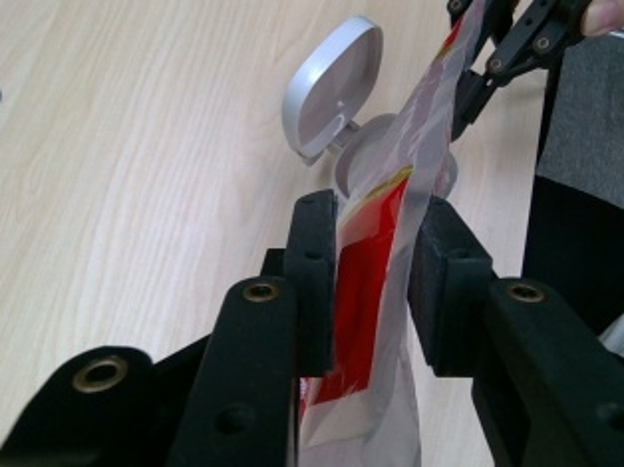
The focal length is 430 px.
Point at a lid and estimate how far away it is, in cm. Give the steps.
Pixel: (330, 84)
Edges: (288, 138), (378, 30)
Span in pixels = sqrt((378 - 288)^2 + (138 - 30)^2) = 141 px
Actual span ≈ 7.5 cm
Depth = focal length * actual span / span in pixels = 430 * 7.5 / 141 = 22.9 cm
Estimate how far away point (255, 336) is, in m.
0.07
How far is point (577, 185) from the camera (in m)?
1.06
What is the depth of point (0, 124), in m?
0.38
